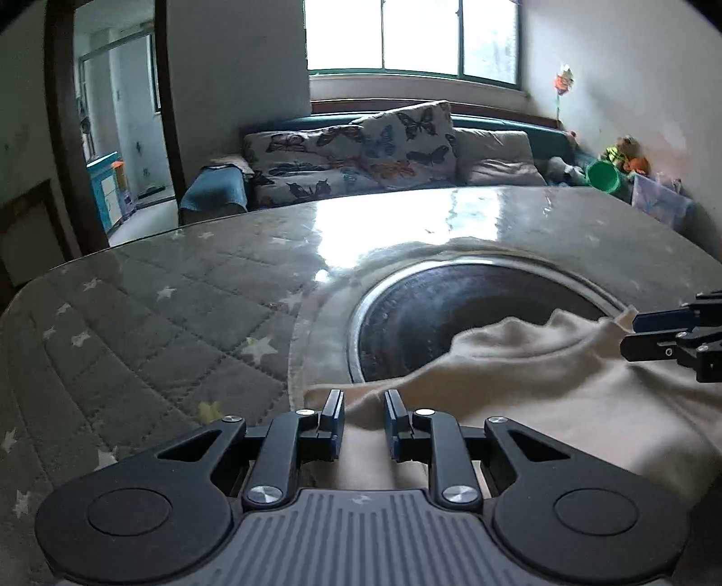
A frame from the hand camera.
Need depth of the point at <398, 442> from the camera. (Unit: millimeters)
about 108 millimeters
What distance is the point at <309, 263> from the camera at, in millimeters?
about 314 millimeters
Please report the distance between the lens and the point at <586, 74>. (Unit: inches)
about 61.8 inches
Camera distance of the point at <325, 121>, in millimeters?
about 1546 millimeters
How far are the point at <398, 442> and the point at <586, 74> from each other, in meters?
about 2.914 meters
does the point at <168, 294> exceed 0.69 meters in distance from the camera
no
